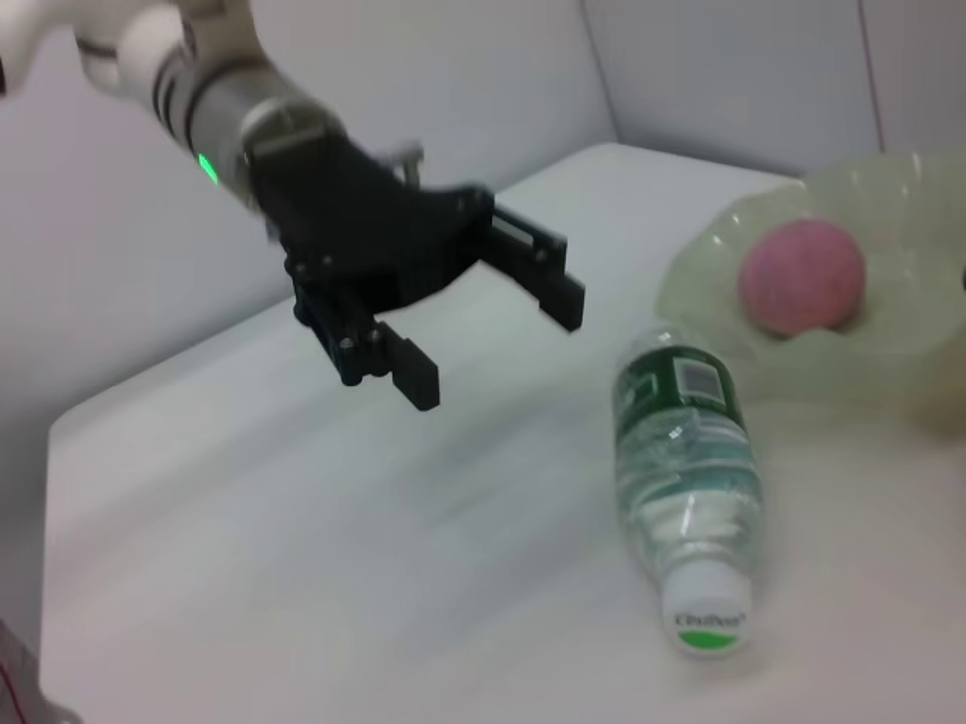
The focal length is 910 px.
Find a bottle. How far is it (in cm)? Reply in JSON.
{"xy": [689, 453], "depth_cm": 37.4}
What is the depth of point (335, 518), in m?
0.53
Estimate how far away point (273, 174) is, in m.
0.38
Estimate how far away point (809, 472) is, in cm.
42.0
